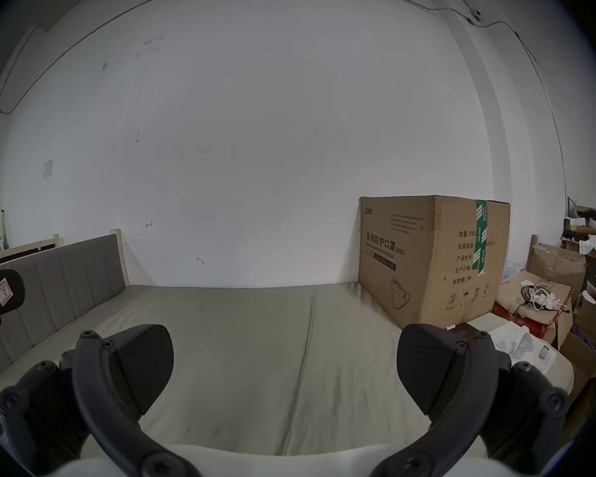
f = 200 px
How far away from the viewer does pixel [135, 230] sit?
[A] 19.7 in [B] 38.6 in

B

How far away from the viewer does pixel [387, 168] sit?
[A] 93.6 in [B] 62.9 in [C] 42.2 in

C

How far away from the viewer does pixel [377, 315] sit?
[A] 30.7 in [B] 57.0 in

A

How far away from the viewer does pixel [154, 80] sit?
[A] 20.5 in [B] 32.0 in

B

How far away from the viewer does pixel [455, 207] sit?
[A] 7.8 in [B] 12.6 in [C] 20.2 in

C

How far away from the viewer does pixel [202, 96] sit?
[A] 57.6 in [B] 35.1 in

B

